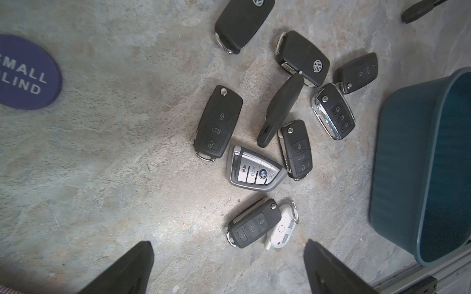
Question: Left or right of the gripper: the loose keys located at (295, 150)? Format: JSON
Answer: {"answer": "right"}

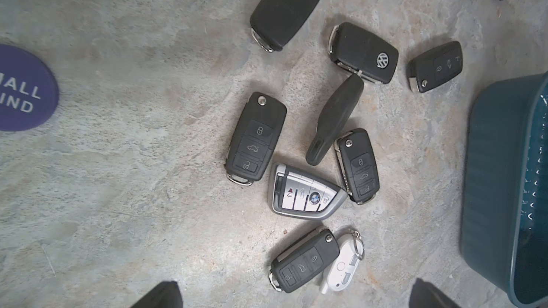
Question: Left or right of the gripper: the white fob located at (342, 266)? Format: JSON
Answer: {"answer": "right"}

